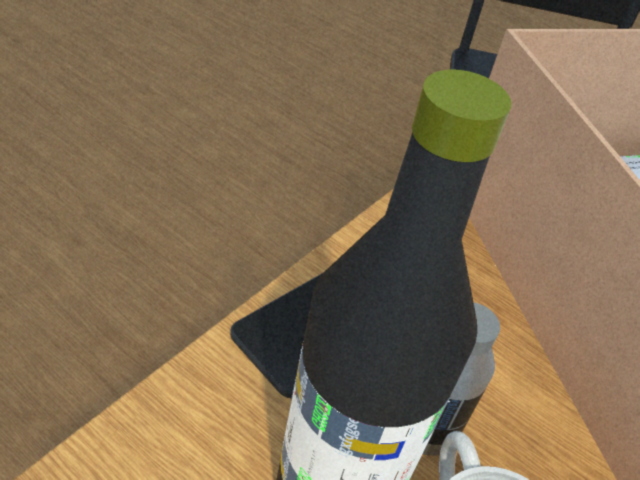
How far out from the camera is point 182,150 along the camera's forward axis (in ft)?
7.058

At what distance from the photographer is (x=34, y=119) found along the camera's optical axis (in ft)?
7.089

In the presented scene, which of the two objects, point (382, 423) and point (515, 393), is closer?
point (382, 423)

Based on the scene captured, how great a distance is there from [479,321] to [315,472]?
130 mm

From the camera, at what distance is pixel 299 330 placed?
518 millimetres

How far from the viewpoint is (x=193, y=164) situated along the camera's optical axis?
2110mm

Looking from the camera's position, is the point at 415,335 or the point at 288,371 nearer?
the point at 415,335

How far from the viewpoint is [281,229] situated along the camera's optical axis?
1960mm

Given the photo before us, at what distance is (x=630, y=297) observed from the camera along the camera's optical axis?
0.446m

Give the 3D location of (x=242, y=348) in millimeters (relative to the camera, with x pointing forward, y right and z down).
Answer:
(502, -57, 80)

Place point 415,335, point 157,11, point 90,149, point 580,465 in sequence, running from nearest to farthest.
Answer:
1. point 415,335
2. point 580,465
3. point 90,149
4. point 157,11

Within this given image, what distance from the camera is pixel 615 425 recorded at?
470 millimetres

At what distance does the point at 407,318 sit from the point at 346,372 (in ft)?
0.127

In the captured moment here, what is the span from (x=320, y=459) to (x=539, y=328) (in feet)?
0.899

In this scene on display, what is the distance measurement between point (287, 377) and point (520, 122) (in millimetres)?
275

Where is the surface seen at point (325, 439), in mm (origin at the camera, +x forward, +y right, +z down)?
(330, 3, 96)

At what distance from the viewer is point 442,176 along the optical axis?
236 millimetres

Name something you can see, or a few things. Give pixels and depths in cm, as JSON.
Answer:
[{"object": "bottle", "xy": [397, 302], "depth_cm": 27.0}]
